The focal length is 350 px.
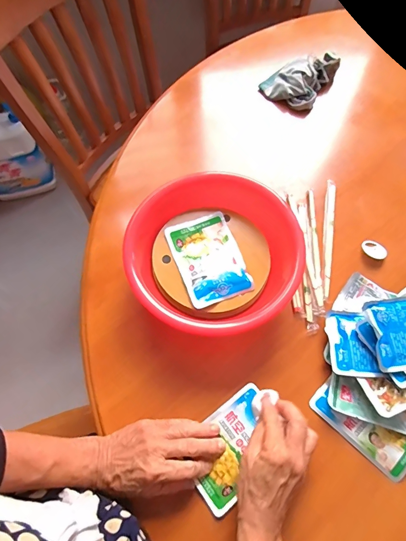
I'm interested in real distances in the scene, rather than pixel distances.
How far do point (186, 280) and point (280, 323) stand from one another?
0.144 meters

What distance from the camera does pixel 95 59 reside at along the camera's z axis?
83.0 centimetres

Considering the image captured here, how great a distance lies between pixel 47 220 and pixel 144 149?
39.73 inches

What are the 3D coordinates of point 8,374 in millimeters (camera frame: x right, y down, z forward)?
(-668, 359, 1197)

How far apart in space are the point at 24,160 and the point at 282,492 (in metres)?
1.323

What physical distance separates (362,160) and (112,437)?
1.913 ft

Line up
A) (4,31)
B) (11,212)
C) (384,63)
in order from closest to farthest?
(4,31) → (384,63) → (11,212)

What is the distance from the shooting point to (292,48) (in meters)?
0.712

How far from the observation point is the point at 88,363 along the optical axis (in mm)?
466

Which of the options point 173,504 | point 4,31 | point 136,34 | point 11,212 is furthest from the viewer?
point 11,212

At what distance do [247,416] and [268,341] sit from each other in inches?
3.94

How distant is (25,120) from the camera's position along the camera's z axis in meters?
1.133

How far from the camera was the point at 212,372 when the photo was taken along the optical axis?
0.460 metres

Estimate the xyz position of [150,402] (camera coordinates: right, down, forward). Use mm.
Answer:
(-67, 169, 445)

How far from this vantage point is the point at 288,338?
473 millimetres

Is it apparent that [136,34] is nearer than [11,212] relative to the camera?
Yes

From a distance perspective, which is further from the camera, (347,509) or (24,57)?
(24,57)

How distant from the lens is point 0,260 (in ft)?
4.549

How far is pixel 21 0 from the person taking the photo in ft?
2.094

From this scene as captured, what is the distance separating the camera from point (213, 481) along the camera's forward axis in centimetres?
40.6

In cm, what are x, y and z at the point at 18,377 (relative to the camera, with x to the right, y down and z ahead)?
(-63.5, 36.8, 119.7)

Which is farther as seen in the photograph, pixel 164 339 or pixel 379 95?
pixel 379 95

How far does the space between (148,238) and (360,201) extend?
352mm
